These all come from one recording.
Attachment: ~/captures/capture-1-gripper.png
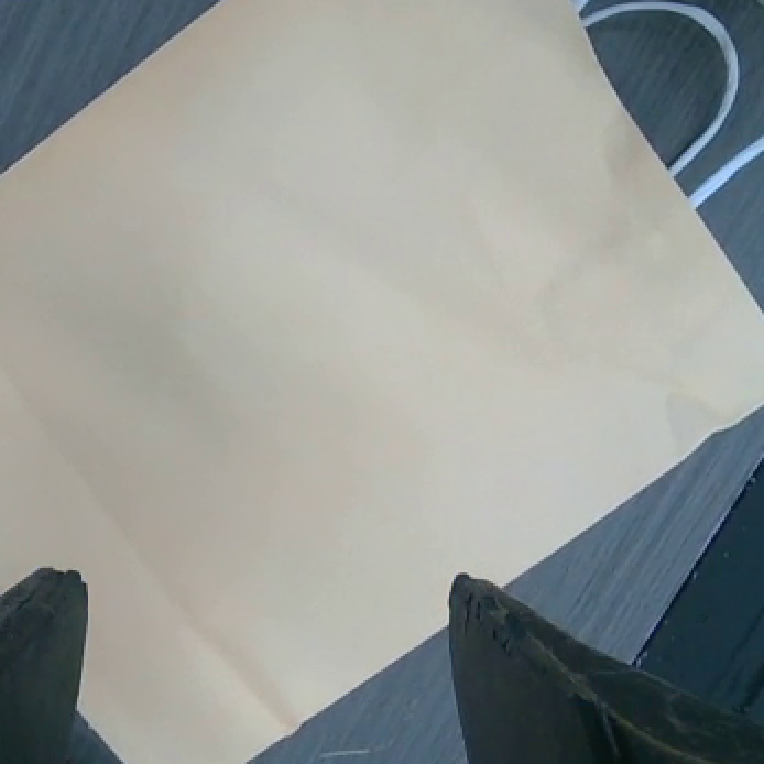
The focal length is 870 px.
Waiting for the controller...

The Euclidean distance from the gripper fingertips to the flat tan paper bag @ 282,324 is fifteen centimetres.
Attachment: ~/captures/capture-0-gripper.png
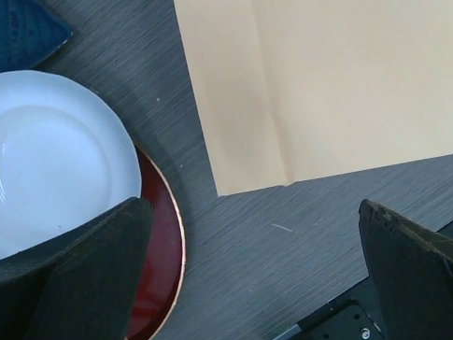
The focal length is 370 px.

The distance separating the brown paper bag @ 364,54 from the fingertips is sixteen centimetres.
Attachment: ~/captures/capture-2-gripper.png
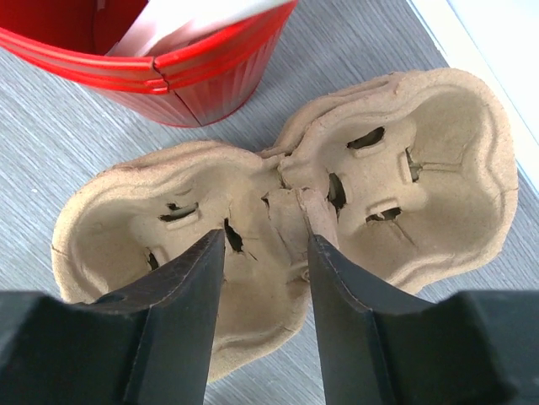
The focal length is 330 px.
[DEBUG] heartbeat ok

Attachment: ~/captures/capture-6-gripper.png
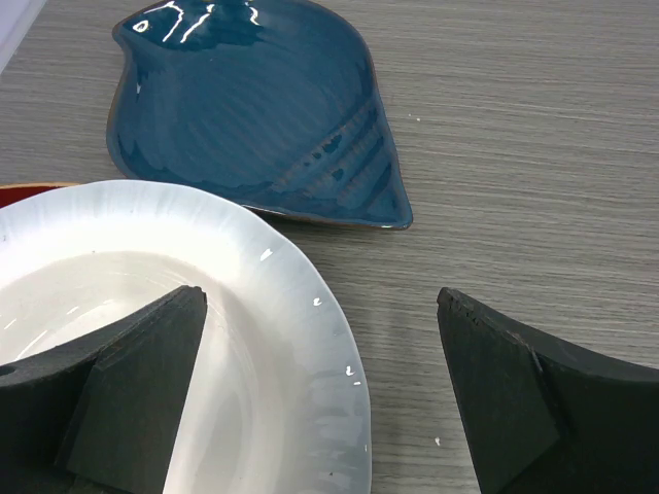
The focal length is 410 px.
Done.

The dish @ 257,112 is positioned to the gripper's left.
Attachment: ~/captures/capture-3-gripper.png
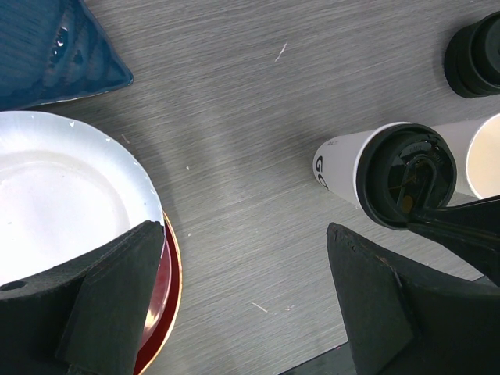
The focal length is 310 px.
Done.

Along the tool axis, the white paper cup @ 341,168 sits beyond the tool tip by eleven centimetres.
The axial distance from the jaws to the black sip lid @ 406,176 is eight centimetres.
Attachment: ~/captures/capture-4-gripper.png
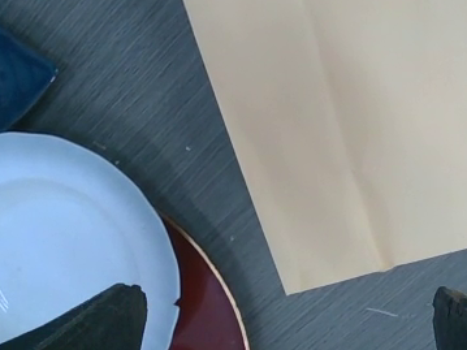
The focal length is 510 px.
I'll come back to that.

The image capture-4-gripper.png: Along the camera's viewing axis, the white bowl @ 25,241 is thirty-eight centimetres out.
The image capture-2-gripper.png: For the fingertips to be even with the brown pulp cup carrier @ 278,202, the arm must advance one centimetre.
